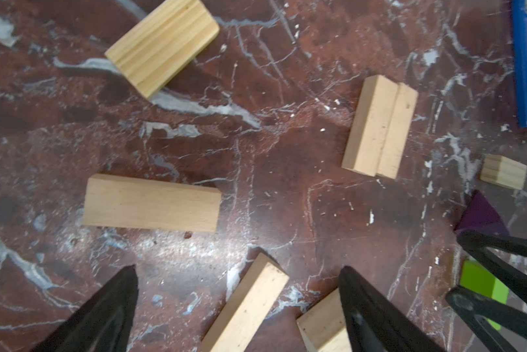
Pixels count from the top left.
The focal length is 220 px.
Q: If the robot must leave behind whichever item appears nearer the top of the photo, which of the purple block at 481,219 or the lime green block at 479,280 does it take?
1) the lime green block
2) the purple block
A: 1
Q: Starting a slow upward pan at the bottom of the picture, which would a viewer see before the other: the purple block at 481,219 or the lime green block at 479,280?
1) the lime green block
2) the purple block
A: 1
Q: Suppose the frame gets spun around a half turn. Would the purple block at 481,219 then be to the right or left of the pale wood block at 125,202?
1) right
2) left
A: 2
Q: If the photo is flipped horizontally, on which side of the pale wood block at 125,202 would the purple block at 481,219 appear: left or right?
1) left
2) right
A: 1
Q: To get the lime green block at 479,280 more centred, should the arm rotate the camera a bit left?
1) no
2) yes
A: 1
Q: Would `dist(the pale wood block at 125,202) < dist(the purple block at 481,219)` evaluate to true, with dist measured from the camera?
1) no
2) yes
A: 2
